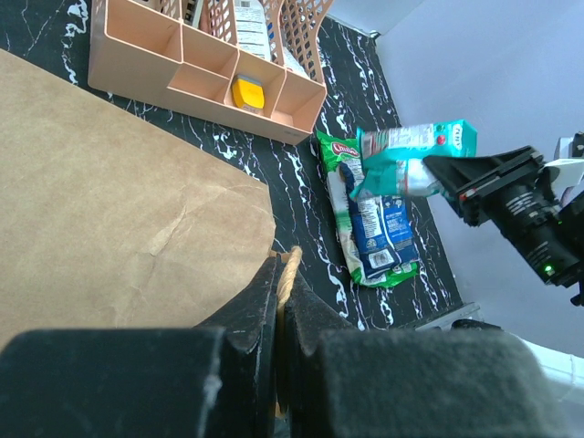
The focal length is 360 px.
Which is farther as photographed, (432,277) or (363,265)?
(432,277)

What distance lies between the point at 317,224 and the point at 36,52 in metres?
0.430

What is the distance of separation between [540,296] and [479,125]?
0.385 metres

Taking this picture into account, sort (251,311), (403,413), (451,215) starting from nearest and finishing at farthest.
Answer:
(403,413) < (251,311) < (451,215)

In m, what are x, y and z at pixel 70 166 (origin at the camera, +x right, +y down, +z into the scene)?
(-0.242, -0.062, 0.398)

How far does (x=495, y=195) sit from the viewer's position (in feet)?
1.333

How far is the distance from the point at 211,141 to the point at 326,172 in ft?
0.697

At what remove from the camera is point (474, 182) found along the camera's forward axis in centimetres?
41.8

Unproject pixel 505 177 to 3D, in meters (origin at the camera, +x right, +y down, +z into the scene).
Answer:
(0.250, -0.050, 0.402)

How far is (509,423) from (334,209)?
0.584m

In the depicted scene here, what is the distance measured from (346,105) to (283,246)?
0.389m

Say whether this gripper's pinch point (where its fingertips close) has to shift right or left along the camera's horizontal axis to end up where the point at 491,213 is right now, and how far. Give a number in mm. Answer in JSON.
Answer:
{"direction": "right", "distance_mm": 243}

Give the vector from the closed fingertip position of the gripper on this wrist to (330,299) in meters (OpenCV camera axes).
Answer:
(0.071, 0.102, 0.404)

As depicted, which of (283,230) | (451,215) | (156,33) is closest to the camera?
(156,33)

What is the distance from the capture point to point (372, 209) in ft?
2.033

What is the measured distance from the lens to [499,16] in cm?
75.6

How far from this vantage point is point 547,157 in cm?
69.8

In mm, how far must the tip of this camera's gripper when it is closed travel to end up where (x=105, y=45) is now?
354

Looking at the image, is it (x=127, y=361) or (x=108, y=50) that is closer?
(x=127, y=361)

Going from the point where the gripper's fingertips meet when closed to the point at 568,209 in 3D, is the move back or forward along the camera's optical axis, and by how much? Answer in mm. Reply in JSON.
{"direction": "forward", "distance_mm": 186}

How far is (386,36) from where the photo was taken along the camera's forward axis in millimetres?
969

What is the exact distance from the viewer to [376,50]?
0.934 m

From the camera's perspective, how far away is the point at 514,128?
739mm

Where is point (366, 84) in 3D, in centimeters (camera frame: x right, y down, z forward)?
(19.1, -32.5, 84.3)

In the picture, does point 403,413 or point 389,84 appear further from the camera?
point 389,84

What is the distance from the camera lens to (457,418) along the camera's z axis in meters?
0.028

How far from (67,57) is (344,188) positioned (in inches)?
16.91
